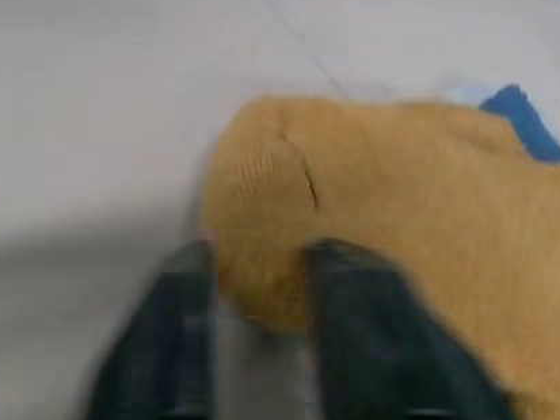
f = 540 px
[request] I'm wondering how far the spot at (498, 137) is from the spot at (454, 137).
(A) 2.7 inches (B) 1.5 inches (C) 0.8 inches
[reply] (C) 0.8 inches
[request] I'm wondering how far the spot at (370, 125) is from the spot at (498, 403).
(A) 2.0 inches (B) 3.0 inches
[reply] (B) 3.0 inches
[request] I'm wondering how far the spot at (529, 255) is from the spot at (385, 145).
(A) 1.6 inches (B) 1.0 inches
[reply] (A) 1.6 inches
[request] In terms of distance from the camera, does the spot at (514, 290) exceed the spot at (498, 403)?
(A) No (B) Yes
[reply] (B) Yes
